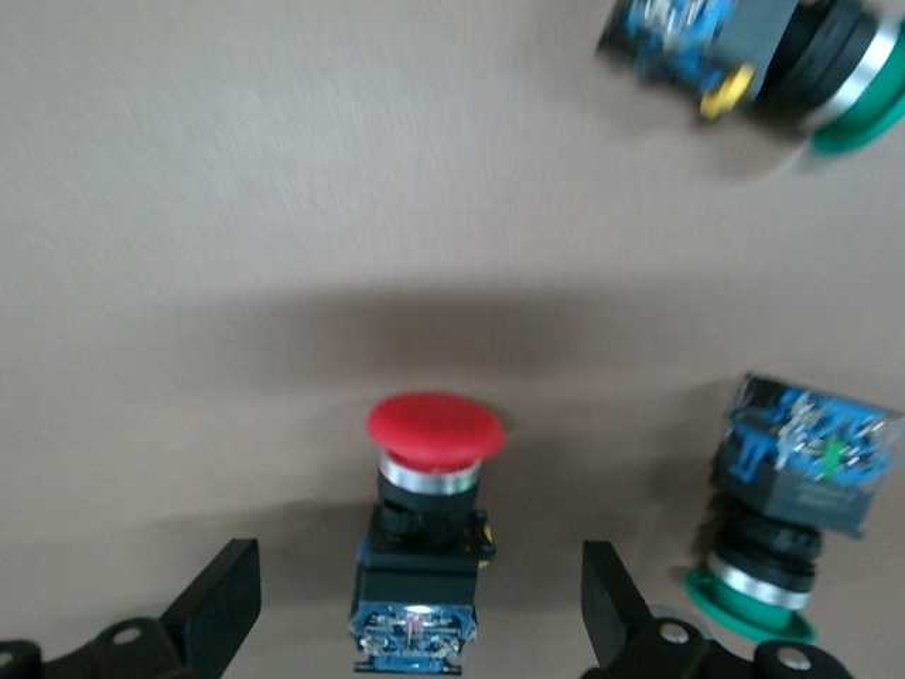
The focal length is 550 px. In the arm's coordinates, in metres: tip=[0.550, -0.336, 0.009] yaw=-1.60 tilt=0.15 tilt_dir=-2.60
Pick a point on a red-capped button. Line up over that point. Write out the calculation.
Red-capped button: pixel (430, 531)
Where the gripper would land: (422, 553)
Error right in the image: about 0.003 m
Error up in the image: about 0.014 m
Image right, in the arm's axes = (cos(yaw), sin(yaw)) = (cos(-1.60), sin(-1.60)) = (-0.029, -1.000)
Image up, in the arm's axes = (-sin(yaw), cos(yaw)) = (1.000, -0.029)
Move = error right * image right + error up * image up = 0.003 * (-0.029, -1.000) + 0.014 * (1.000, -0.029) = (0.014, -0.003) m
New position = tip + move = (0.550, -0.336) + (0.014, -0.003) = (0.564, -0.339) m
Length of the move = sqrt(0.014^2 + (-0.003)^2) = 0.014 m
Already lined up (within 0.02 m)? 0.014 < 0.02, so yes
